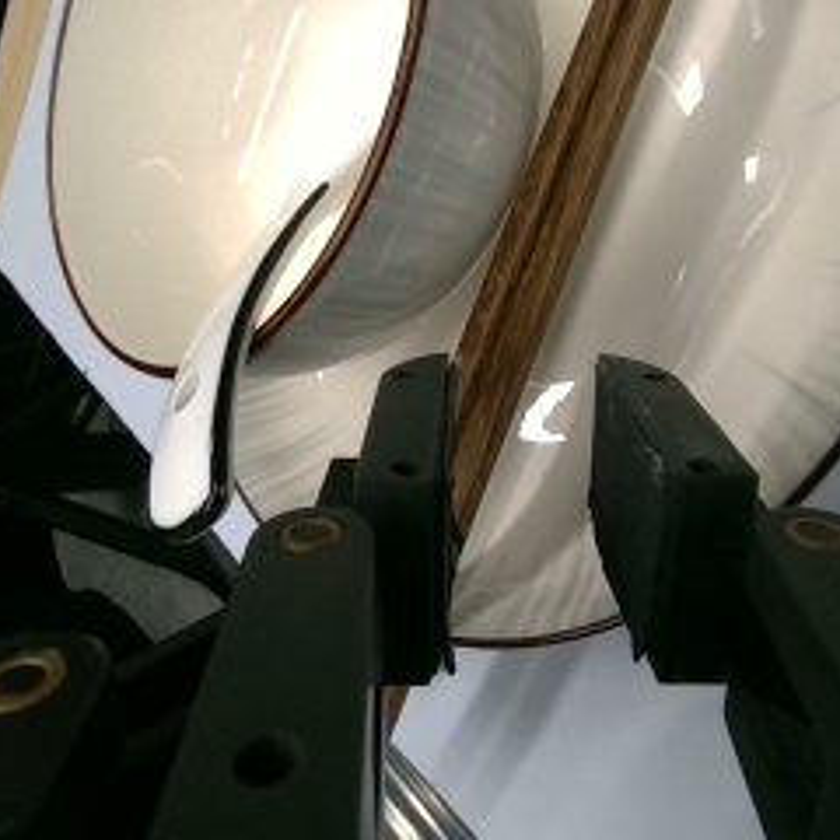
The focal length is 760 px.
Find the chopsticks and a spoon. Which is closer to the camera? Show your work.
Chopsticks: at (547, 229), depth ≈ 13.1 cm
Spoon: at (211, 407), depth ≈ 10.5 cm
Compare the depths: 10.5 < 13.1
Closer to the camera: spoon
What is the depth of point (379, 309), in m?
0.127
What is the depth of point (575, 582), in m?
0.145
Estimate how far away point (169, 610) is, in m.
1.191
